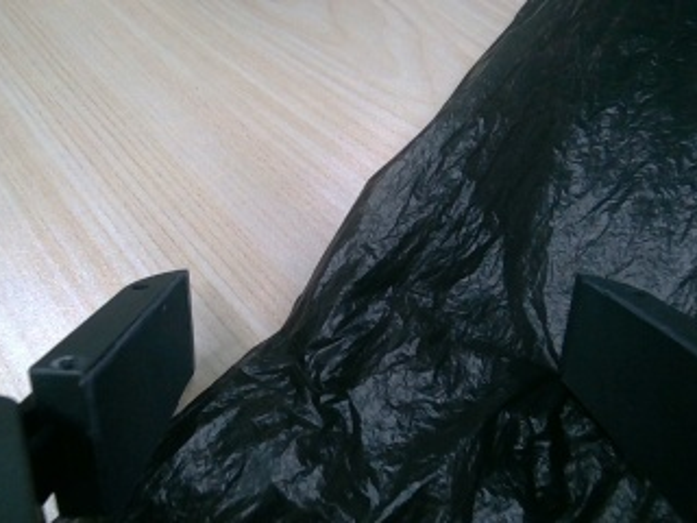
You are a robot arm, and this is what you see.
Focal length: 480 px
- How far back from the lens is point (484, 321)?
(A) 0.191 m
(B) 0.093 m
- B
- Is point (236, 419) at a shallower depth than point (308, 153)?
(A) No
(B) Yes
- B
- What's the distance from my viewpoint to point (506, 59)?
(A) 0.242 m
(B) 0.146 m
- B
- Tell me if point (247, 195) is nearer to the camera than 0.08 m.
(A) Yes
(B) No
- B
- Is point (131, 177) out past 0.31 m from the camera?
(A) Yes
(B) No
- B
